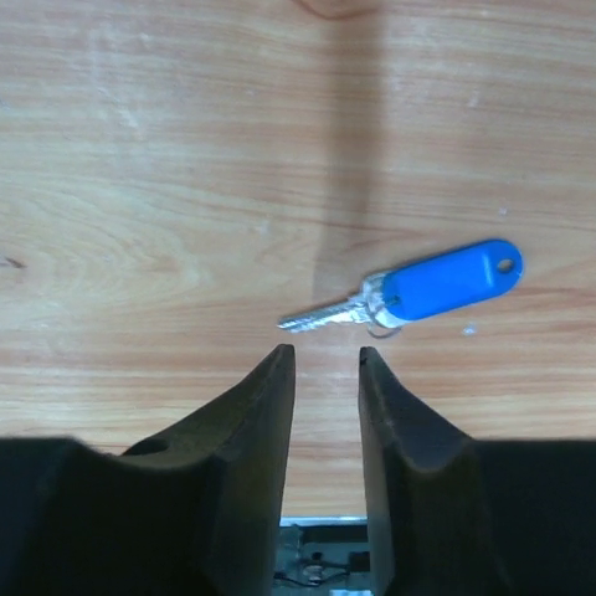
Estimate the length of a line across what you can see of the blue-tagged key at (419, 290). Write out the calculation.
Physical size ~ 8.6 cm
Opposite edges: (290, 331), (521, 259)
Size in the image = sqrt((521 - 290)**2 + (331 - 259)**2) = 242 px
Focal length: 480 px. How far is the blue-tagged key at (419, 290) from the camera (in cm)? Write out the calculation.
Distance = focal length * physical size / size in the image = 480 * 8.6 / 242 = 17.1 cm
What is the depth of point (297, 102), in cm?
12.9
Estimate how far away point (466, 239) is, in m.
0.159
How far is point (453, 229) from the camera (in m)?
0.156
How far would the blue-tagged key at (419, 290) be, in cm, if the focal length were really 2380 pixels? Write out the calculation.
Distance = focal length * physical size / size in the image = 2380 * 8.6 / 242 = 84.6 cm
